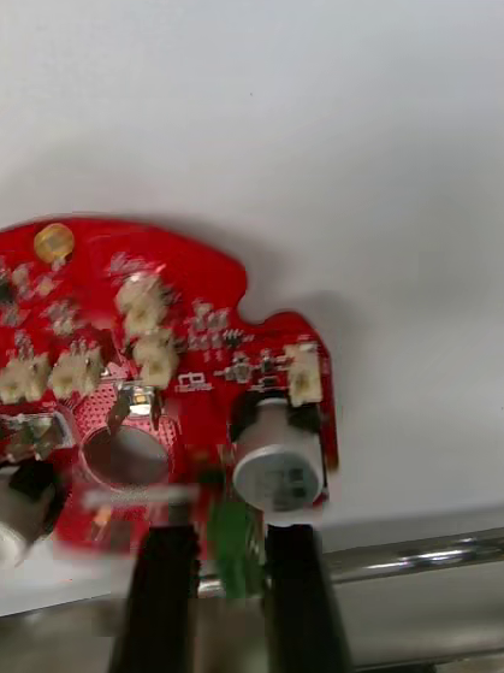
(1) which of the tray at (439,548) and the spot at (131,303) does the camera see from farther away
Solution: tray at (439,548)
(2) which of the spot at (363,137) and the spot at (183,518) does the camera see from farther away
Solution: spot at (183,518)
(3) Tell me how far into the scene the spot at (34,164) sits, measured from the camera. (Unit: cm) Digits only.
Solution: 8.9
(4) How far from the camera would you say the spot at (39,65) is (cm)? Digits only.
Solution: 8.2
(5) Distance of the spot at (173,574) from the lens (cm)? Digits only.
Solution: 9.1
